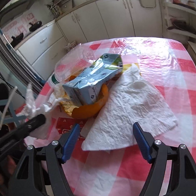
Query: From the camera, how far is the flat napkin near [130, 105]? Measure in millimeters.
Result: About 133 mm
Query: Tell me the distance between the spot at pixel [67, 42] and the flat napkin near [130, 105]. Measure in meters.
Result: About 1.690 m
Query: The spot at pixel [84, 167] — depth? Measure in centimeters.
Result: About 12.0 cm
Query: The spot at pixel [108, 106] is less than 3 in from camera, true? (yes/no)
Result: No
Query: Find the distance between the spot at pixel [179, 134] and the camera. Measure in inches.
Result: About 3.6 in
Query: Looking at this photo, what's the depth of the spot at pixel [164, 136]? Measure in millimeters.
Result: About 102 mm
